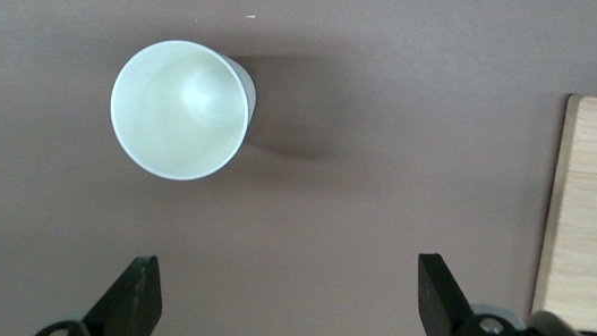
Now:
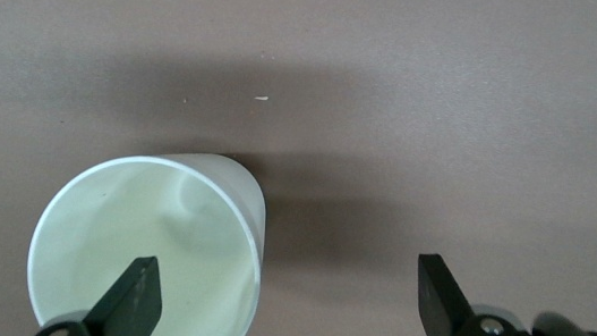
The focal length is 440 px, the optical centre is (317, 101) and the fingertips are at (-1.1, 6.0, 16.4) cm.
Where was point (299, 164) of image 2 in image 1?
[280, 64]
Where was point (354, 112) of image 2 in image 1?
[315, 25]
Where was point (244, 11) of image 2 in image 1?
out of view
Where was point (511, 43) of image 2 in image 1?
out of view
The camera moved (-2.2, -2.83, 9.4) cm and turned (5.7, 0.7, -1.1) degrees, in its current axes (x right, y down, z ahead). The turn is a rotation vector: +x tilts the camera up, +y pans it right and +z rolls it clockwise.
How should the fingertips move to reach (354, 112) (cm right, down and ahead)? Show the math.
In image 1: (315, 25)
Lens distortion: small
Corrected for the turn = (315, 25) rotated by (-5.7, -0.7, 1.1) degrees = (311, 69)
Parallax in x = 311 - 354 = -43 px
Pixels from centre = 311 - 317 = -6 px
Depth = (focal length * move right - pixels from centre * move ahead) / parallax = (440 * (-2.2) - (-6) * 9.4) / (-43) = (-968 - (-56.4)) / (-43) = -911.6 / (-43) = 21.2 cm
Right of the camera = (x - centre x) * depth / focal length = (354 - 317) * 21.2 / 440 = 1.8 cm
Down from the camera = (y - centre y) * depth / focal length = (112 - 101) * 21.2 / 440 = 0.5 cm
Offset = (right, down, depth) - fingertips = (1.8, 0.5, 21.2) - (-1.1, 6.0, 16.4) = (2.9, -5.5, 4.8) cm
Between the fingers? no
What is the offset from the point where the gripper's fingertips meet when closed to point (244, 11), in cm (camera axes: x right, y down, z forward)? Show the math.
In image 1: out of view, so can't triangulate
Estimated depth ~ 22.0 cm
Right of the camera = (x - centre x) * depth / focal length = (244 - 317) * 22.0 / 440 = -3.6 cm
Down from the camera = (y - centre y) * depth / focal length = (11 - 101) * 22.0 / 440 = -4.5 cm
Offset = (right, down, depth) - fingertips = (-3.6, -4.5, 22.0) - (-1.1, 6.0, 16.4) = (-2.5, -10.5, 5.6) cm
Between the fingers? no
